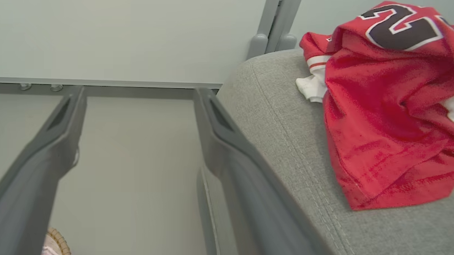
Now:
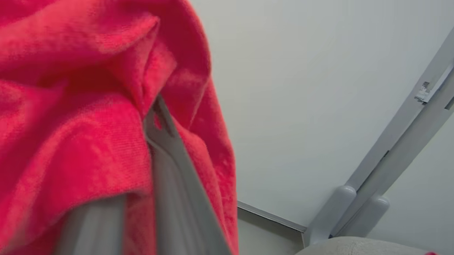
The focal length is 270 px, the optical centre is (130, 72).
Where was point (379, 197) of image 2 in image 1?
[287, 35]
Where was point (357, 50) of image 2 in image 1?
out of view
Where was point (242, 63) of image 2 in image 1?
out of view
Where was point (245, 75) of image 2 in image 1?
out of view
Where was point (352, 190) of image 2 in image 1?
[263, 36]
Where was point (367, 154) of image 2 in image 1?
out of view
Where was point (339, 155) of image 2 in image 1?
[245, 8]
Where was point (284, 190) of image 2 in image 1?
[211, 58]
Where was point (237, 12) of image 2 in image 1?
out of view
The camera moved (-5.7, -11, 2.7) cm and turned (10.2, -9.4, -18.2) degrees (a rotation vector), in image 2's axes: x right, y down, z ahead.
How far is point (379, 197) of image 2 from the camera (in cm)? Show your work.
In image 1: (287, 35)
Lens distortion: too large to triangulate
Depth: about 54.6 cm
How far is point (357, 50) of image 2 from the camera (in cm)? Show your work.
In image 1: out of view, so can't triangulate
Depth: about 47.8 cm
